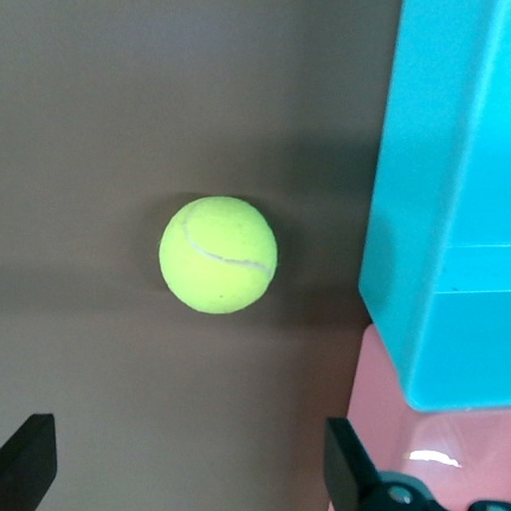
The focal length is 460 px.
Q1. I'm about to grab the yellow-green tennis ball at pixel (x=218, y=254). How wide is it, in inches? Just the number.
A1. 2.7

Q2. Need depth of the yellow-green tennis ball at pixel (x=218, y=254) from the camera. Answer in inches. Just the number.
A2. 9.6

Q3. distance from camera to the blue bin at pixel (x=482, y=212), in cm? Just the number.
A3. 30.7

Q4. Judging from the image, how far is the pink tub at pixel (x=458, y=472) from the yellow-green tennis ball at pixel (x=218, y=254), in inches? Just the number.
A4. 12.8

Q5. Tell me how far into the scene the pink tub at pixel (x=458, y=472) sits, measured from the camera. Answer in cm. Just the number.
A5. 40.3

